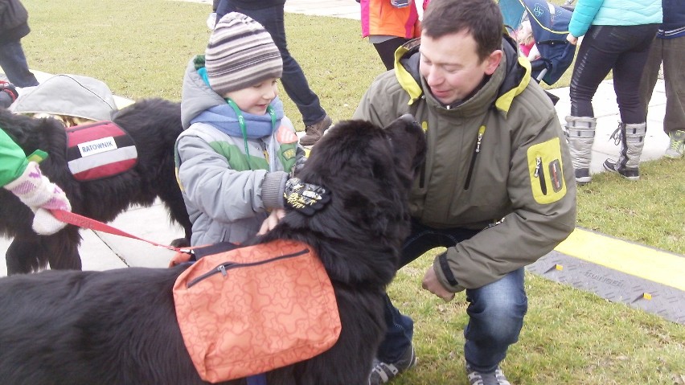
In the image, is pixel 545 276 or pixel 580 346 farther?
pixel 545 276

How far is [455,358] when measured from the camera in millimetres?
3256

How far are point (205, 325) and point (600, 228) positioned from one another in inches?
141

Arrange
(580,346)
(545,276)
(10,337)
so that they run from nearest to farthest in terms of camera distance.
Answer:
(10,337), (580,346), (545,276)

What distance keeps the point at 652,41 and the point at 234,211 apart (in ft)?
14.1

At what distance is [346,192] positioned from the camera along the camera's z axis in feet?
6.93

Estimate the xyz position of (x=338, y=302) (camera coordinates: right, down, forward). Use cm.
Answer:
(-1, 38, 216)

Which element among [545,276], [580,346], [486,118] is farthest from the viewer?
[545,276]

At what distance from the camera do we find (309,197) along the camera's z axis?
2.11 m

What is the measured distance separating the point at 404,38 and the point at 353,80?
10.3 feet

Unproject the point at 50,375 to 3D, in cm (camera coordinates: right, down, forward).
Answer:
(-91, 57, 195)

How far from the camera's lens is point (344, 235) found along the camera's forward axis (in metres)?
2.12

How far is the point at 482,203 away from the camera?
106 inches

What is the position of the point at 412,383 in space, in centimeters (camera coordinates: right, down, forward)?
(34, 93, 308)

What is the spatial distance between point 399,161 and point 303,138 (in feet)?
13.5

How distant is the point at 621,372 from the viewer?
10.1ft

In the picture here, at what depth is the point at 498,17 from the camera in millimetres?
2439

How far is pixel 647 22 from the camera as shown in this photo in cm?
493

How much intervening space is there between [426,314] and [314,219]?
1742mm

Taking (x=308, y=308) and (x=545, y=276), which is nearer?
(x=308, y=308)

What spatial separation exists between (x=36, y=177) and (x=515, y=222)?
2.19 m

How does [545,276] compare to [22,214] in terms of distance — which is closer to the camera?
[22,214]

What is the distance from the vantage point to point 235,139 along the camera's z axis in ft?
8.73
